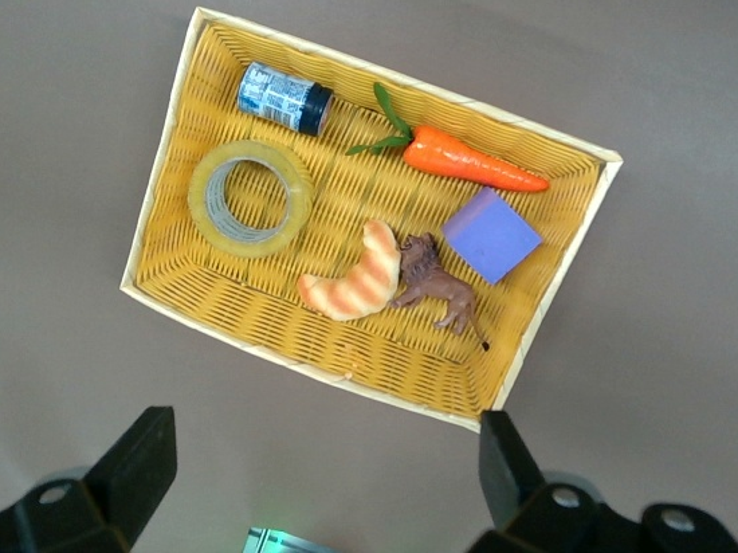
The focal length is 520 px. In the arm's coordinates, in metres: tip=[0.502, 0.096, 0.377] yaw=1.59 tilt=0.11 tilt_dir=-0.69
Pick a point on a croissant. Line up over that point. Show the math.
Croissant: pixel (357, 278)
Going straight down, the gripper lands at: (379, 220)
Offset right in the image ≈ -0.020 m
Offset up in the image ≈ -0.055 m
Image right, in the arm's axes = (cos(yaw), sin(yaw)) = (cos(1.59), sin(1.59)) = (-0.019, 1.000)
Image up, in the arm's axes = (-sin(yaw), cos(yaw)) = (-1.000, -0.019)
Move = offset right × image right + offset up × image up = -0.020 × (-0.019, 1.000) + (-0.055) × (-1.000, -0.019) = (0.055, -0.019) m
Goal = tip + move = (0.502, 0.096) + (0.055, -0.019) = (0.557, 0.077) m
Distance to move = √(0.055² + (-0.019)²) = 0.058 m
Lined up before the move (within 0.02 m)? 0.058 ≥ 0.02, so no
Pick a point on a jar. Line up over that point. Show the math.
Jar: pixel (283, 98)
Going straight down, the gripper lands at: (379, 220)
Offset right in the image ≈ -0.082 m
Offset up in the image ≈ 0.117 m
Image right, in the arm's axes = (cos(yaw), sin(yaw)) = (cos(1.59), sin(1.59)) = (-0.019, 1.000)
Image up, in the arm's axes = (-sin(yaw), cos(yaw)) = (-1.000, -0.019)
Move = offset right × image right + offset up × image up = -0.082 × (-0.019, 1.000) + 0.117 × (-1.000, -0.019) = (-0.115, -0.084) m
Goal = tip + move = (0.502, 0.096) + (-0.115, -0.084) = (0.387, 0.012) m
Distance to move = √((-0.115)² + (-0.084)²) = 0.142 m
Lined up before the move (within 0.02 m)? 0.142 ≥ 0.02, so no
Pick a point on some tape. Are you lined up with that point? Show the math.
Tape: pixel (252, 197)
Going straight down, the gripper lands at: (379, 220)
Offset right in the image ≈ -0.130 m
Offset up in the image ≈ 0.021 m
Image right, in the arm's axes = (cos(yaw), sin(yaw)) = (cos(1.59), sin(1.59)) = (-0.019, 1.000)
Image up, in the arm's axes = (-sin(yaw), cos(yaw)) = (-1.000, -0.019)
Move = offset right × image right + offset up × image up = -0.130 × (-0.019, 1.000) + 0.021 × (-1.000, -0.019) = (-0.019, -0.130) m
Goal = tip + move = (0.502, 0.096) + (-0.019, -0.130) = (0.483, -0.034) m
Distance to move = √((-0.019)² + (-0.130)²) = 0.131 m
Lined up (within 0.02 m)? 0.131 ≥ 0.02, so no
